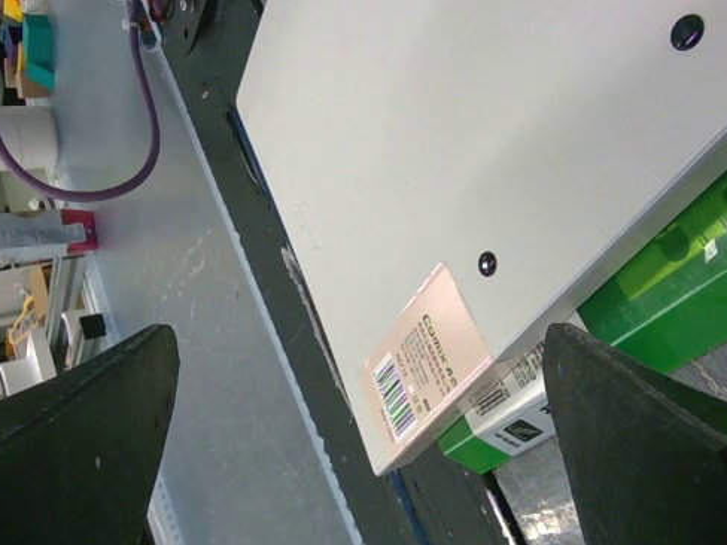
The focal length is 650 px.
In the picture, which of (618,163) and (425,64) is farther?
(425,64)

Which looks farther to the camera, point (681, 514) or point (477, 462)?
point (477, 462)

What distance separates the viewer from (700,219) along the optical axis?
0.17 metres

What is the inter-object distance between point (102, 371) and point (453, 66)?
0.15 m

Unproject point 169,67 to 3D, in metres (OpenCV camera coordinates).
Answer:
(-0.142, -0.149, 0.467)

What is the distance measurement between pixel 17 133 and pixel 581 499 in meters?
0.83

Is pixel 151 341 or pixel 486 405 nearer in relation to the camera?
pixel 151 341

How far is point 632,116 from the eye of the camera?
0.16 m

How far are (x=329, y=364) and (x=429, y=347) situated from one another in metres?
0.12

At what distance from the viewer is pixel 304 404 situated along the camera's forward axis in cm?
38.1

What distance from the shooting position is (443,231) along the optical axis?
223mm

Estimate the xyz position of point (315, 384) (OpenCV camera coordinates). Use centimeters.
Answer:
(-2.7, 6.3, 36.3)

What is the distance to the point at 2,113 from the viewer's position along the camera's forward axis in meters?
0.77

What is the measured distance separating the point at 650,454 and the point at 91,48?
65.9cm

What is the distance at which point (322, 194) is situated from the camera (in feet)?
0.98

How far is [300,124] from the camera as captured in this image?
312 millimetres

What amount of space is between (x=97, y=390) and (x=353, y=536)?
0.29m

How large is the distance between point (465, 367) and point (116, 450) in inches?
5.04

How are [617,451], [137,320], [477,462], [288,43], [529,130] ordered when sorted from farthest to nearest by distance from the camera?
[137,320]
[288,43]
[477,462]
[529,130]
[617,451]

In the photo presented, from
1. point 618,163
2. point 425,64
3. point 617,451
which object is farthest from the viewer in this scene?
point 425,64

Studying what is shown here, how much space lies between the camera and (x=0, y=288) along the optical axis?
3.47m

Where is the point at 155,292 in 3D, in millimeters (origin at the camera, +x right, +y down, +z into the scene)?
(-186, 18, 576)

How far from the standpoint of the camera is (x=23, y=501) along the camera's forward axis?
0.271 ft
